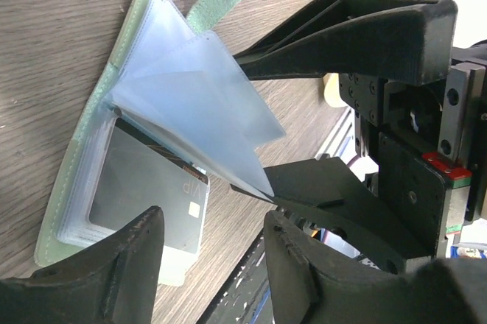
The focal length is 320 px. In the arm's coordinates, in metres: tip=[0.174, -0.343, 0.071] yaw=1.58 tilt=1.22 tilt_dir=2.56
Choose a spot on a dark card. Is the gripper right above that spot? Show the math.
Dark card: pixel (141, 197)
Where the gripper would land: (128, 209)
Error right in the picture ≈ -0.006 m (measured in the arm's xy plane; from this camera angle, the point appears right of the landing spot)
Error up in the picture ≈ 0.007 m
Picture right, in the arm's axes = (cos(yaw), sin(yaw)) = (cos(1.58), sin(1.58)) = (-0.009, 1.000)
Picture up, in the arm's axes = (-sin(yaw), cos(yaw)) = (-1.000, -0.009)
Move = error right × picture right + error up × picture up = -0.006 × (-0.009, 1.000) + 0.007 × (-1.000, -0.009) = (-0.007, -0.006) m
New position = tip + move = (0.174, -0.343) + (-0.007, -0.006) = (0.167, -0.349) m
Length of the move = √((-0.007)² + (-0.006)²) = 0.009 m
Lined up (within 0.02 m)? 0.009 < 0.02, so yes
